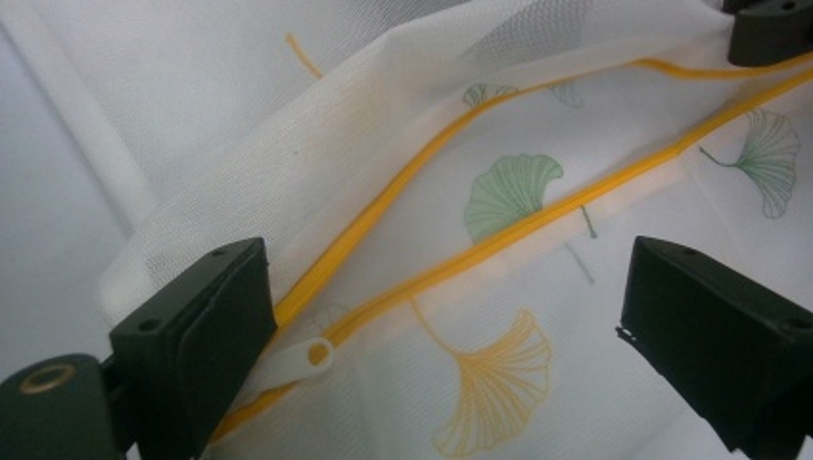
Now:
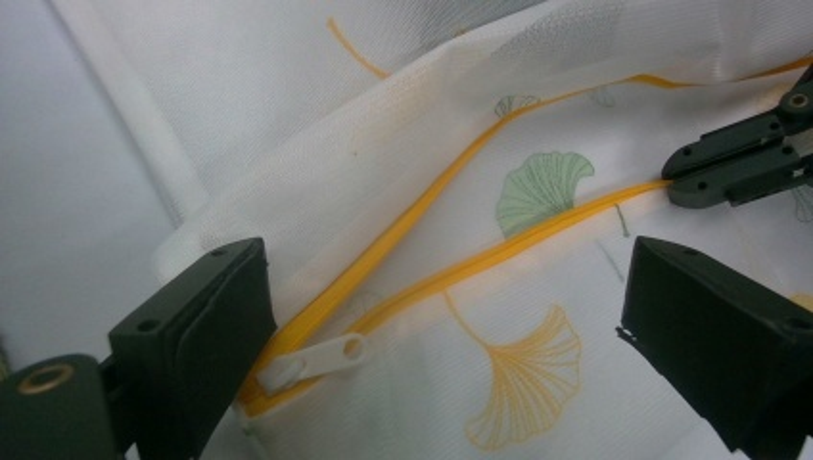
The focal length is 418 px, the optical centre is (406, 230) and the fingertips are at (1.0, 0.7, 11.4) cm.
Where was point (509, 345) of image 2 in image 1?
[477, 352]
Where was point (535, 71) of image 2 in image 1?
[500, 59]
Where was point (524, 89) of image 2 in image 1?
[493, 77]
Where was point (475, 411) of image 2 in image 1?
[442, 420]
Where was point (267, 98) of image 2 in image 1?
[222, 110]
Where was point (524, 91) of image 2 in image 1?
[494, 79]
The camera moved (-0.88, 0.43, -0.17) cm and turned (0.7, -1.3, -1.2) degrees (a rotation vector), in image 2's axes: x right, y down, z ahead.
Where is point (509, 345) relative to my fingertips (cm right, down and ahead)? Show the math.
Match in image 1: (477, 352)
Lens distortion: small
Corrected for the turn = (477, 352) rotated by (-0.7, 1.3, 1.2) degrees = (484, 360)
Parallax in x = 484 - 509 = -25 px
Pixels from centre = 484 - 406 = 78 px
Depth = (focal length × move right - pixels from centre × move ahead) / parallax = (418 × (-0.88) - 78 × (-0.17)) / (-25) = (-367.84 - (-13.26)) / (-25) = -354.58 / (-25) = 14.2 cm
Right of the camera = (x - centre x) × depth / focal length = (509 - 406) × 14.2 / 418 = 3.5 cm
Down from the camera = (y - centre y) × depth / focal length = (345 - 230) × 14.2 / 418 = 3.9 cm
Offset = (right, down, depth) - fingertips = (3.5, 3.9, 14.2) - (1.0, 0.7, 11.4) = (2.5, 3.2, 2.8) cm
Would the fingertips close on that exact spot? no
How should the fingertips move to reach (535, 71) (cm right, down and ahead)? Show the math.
Match in image 1: (500, 59)
Lens distortion: small
Corrected for the turn = (500, 59) rotated by (-0.7, 1.3, 1.2) degrees = (513, 66)
Parallax in x = 513 - 535 = -22 px
Pixels from centre = 513 - 406 = 107 px
Depth = (focal length × move right - pixels from centre × move ahead) / parallax = (418 × (-0.88) - 107 × (-0.17)) / (-22) = (-367.84 - (-18.19)) / (-22) = -349.65 / (-22) = 15.9 cm
Right of the camera = (x - centre x) × depth / focal length = (535 - 406) × 15.9 / 418 = 4.9 cm
Down from the camera = (y - centre y) × depth / focal length = (71 - 230) × 15.9 / 418 = -6.0 cm
Offset = (right, down, depth) - fingertips = (4.9, -6.0, 15.9) - (1.0, 0.7, 11.4) = (3.9, -6.7, 4.5) cm
Would the fingertips close on that exact spot? no
